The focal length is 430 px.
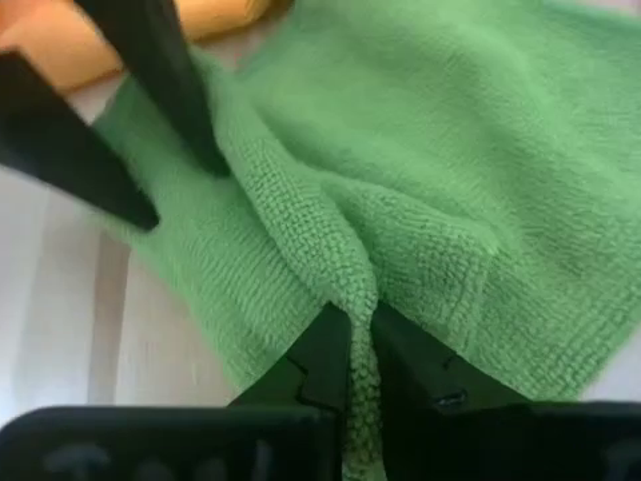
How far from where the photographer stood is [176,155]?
0.152m

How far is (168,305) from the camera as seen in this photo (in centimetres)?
14.1

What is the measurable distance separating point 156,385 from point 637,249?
0.139 meters

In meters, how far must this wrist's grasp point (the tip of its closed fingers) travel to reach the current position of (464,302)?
0.029

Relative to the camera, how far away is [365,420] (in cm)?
9.2

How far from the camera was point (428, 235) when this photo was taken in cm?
11.3

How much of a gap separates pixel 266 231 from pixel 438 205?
5.2 cm

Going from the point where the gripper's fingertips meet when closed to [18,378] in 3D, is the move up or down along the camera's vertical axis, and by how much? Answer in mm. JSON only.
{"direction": "down", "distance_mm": 29}

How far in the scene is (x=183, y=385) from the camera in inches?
5.06

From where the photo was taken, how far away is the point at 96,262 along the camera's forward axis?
0.157 metres

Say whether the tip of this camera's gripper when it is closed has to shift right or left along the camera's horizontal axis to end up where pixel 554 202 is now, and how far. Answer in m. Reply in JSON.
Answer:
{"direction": "right", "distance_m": 0.056}

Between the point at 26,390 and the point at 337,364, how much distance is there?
12.9cm

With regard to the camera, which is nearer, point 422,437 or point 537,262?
point 422,437

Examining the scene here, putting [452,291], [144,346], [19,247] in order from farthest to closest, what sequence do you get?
[19,247] → [144,346] → [452,291]

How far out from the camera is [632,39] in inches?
5.30

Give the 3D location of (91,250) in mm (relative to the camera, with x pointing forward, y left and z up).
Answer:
(159, 86, -4)

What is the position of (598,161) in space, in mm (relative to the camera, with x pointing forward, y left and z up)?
(123, -78, 22)

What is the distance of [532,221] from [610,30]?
0.234 feet

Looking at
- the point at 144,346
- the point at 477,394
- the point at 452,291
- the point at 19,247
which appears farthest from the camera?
the point at 19,247

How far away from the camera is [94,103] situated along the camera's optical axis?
194mm

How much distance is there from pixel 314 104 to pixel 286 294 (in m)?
0.074

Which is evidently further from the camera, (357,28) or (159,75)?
(357,28)

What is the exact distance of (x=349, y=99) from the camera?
155mm

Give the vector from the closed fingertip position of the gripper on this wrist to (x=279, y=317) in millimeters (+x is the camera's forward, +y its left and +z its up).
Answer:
(11, 19, -3)

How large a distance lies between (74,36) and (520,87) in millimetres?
181

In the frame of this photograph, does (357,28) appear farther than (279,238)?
Yes

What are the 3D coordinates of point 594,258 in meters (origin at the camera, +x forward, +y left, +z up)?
(0.112, -0.071, -0.005)
